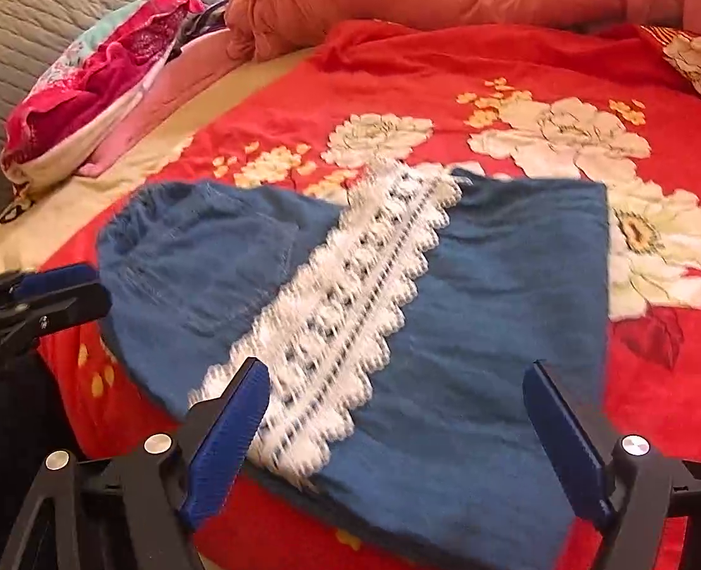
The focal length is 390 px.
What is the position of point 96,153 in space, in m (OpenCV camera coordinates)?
(-0.511, -0.245, 0.616)

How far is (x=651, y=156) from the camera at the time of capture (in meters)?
0.255

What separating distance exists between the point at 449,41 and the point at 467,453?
0.536 m

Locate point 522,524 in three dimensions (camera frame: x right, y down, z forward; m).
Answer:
(0.056, 0.083, 0.105)

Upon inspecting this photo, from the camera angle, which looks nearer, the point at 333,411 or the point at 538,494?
the point at 538,494

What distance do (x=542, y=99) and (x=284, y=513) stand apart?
0.437 meters

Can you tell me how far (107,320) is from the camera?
210 mm

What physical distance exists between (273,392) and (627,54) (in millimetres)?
539

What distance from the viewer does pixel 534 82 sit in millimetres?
383

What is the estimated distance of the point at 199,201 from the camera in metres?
0.276

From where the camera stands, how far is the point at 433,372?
0.542ft

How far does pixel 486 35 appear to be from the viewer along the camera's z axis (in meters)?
0.439

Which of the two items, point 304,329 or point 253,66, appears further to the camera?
point 253,66

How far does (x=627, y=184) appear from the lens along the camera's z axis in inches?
9.44

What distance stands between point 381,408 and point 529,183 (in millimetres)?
167

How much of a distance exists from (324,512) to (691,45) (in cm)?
56.5

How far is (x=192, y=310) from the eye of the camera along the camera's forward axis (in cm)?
23.0

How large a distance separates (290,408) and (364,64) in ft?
1.744

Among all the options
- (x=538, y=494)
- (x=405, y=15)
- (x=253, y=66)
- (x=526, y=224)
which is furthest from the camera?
(x=253, y=66)

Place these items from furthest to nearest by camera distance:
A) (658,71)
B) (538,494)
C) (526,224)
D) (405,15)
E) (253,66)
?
(253,66) → (405,15) → (658,71) → (526,224) → (538,494)

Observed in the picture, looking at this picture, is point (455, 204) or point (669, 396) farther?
point (455, 204)

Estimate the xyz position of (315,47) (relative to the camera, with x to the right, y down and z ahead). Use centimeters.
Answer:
(-9.1, -51.7, 74.0)

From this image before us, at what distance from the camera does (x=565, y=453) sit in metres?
0.073
